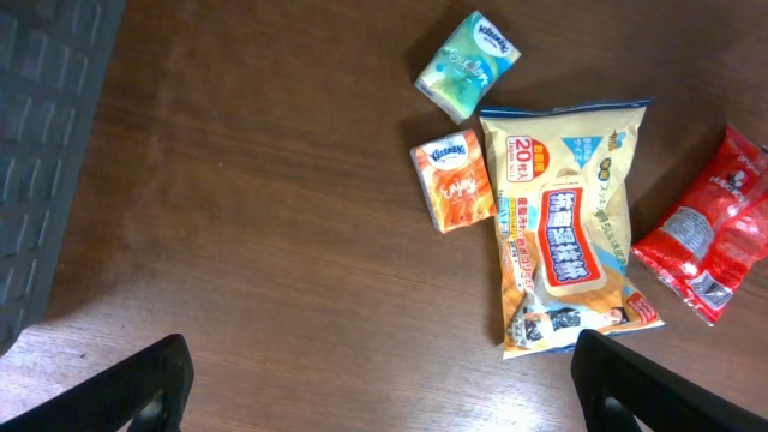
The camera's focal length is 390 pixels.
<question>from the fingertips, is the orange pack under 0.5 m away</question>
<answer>yep</answer>
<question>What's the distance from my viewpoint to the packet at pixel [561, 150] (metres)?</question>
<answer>approximately 0.319 m</answer>
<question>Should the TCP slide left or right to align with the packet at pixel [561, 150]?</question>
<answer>right</answer>
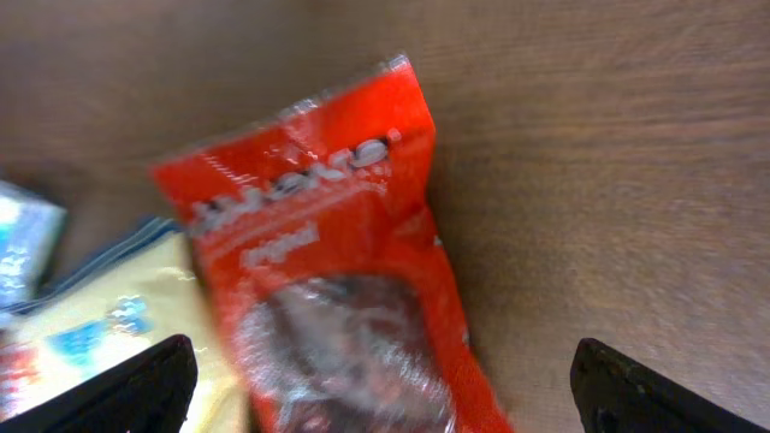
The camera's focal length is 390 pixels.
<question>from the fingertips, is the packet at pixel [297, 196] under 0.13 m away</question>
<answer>yep</answer>
